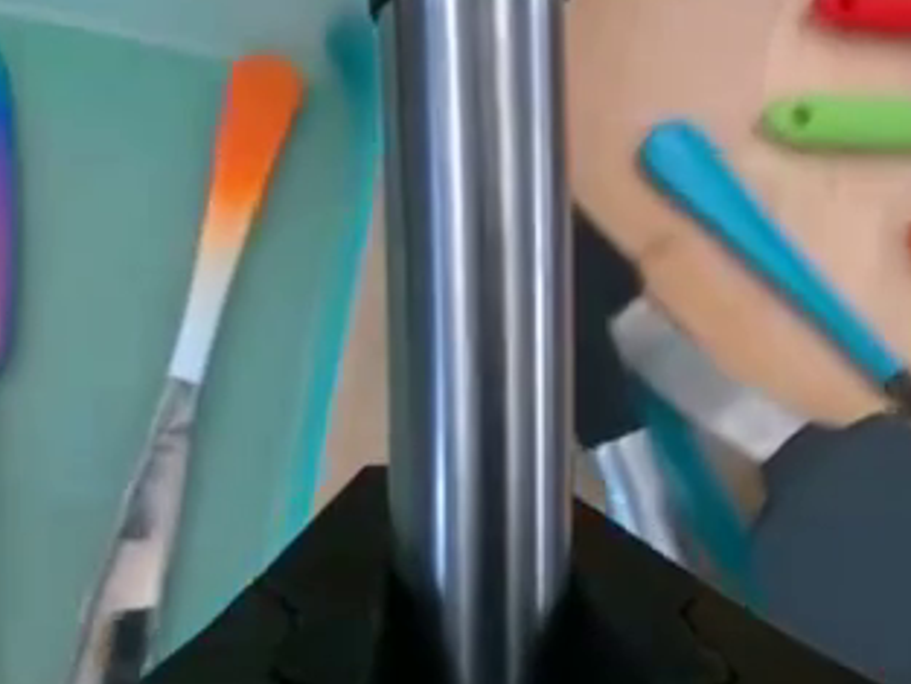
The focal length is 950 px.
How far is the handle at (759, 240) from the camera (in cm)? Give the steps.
Real size: about 10.2 cm
Endpoints: (652, 133), (895, 376)
Size in the image = sqrt((895 - 652)^2 + (376 - 133)^2) = 344 px
Distance = focal length * real size / size in the image = 950 * 10.2 / 344 = 28.2 cm
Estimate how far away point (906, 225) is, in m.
0.296
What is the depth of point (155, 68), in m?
0.284
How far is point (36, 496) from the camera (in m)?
0.248
